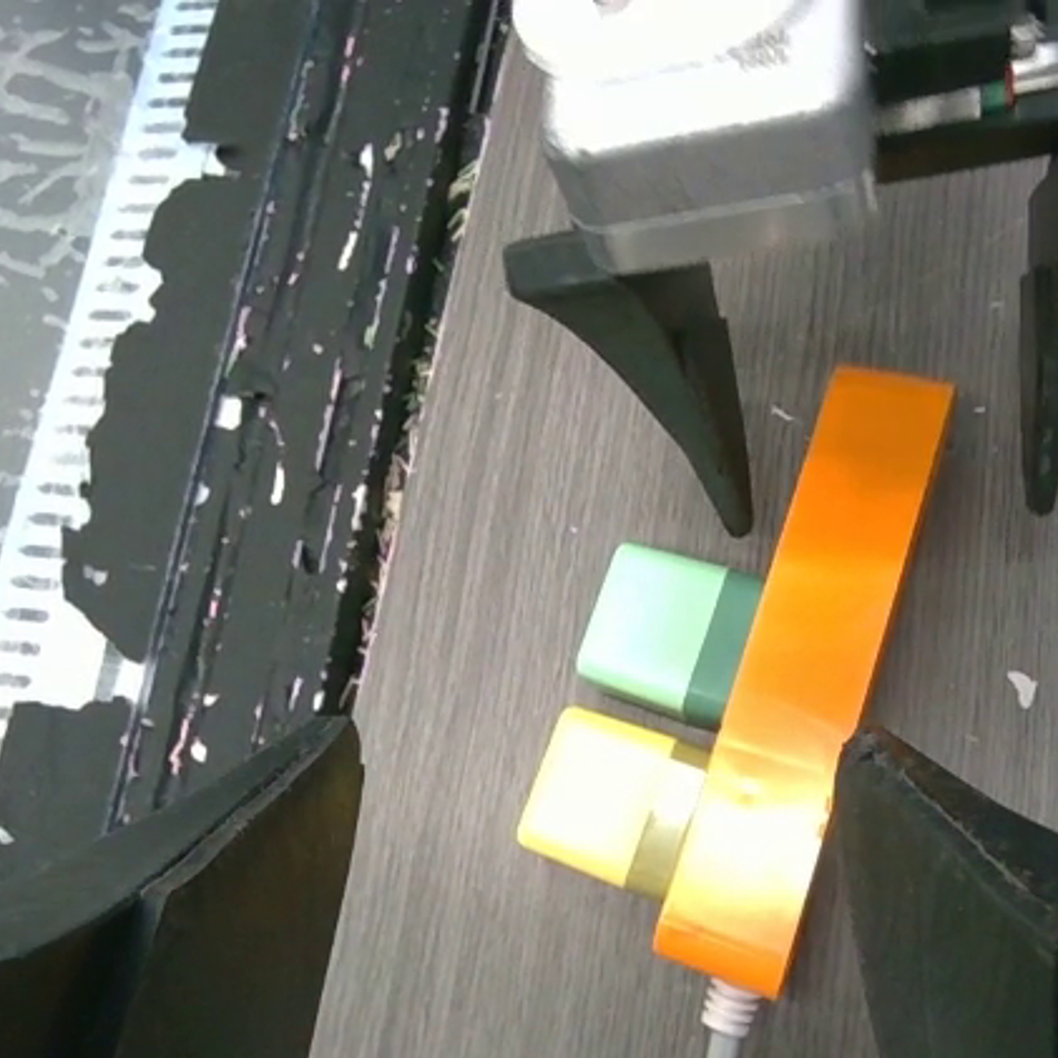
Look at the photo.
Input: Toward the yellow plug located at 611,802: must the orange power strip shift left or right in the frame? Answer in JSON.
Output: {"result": "left"}
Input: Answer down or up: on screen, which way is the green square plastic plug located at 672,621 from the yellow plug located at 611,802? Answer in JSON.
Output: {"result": "up"}
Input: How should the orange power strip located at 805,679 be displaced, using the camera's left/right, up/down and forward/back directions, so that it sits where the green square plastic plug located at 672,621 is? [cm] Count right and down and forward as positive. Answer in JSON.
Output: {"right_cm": -3.0, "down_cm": -1.3, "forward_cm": 3.1}
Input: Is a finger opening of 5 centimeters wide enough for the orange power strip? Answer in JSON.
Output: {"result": true}
